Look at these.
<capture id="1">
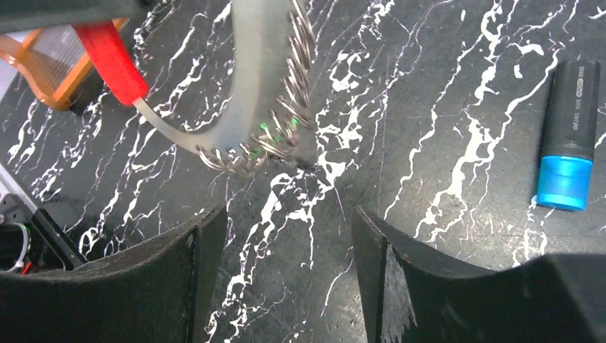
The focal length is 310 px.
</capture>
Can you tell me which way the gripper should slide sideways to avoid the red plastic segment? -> Right.
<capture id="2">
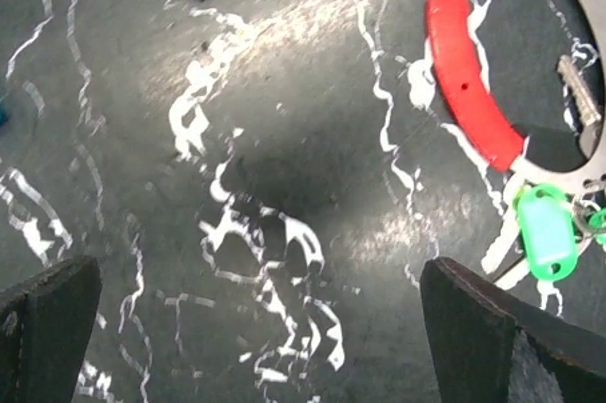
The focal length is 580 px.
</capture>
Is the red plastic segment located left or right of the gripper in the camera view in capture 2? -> Right.
